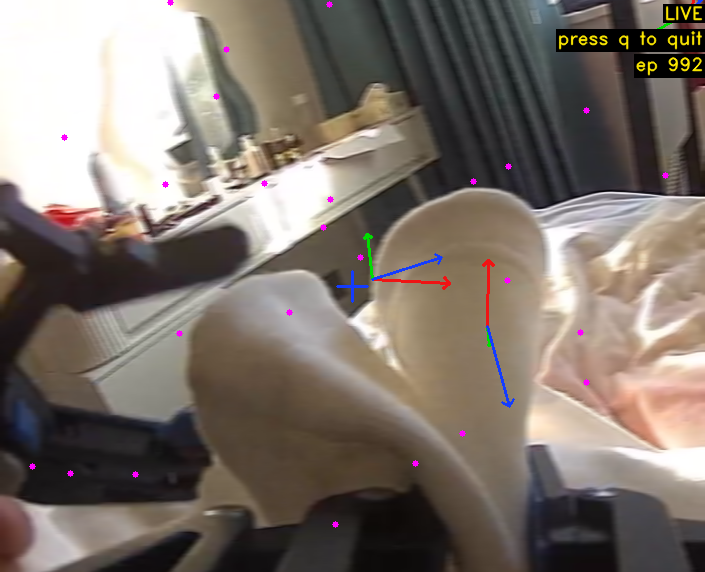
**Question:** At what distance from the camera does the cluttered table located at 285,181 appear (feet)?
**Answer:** 5.4 feet

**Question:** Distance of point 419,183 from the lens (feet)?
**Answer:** 6.7 feet

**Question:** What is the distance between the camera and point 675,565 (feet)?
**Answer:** 0.2 feet

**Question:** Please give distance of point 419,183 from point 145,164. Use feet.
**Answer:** 2.6 feet

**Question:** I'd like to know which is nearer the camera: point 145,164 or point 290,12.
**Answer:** point 145,164

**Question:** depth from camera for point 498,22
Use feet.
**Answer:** 5.8 feet

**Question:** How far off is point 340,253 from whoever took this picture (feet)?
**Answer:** 7.5 feet

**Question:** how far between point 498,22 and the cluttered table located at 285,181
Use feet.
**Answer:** 2.4 feet

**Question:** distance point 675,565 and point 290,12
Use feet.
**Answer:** 7.8 feet

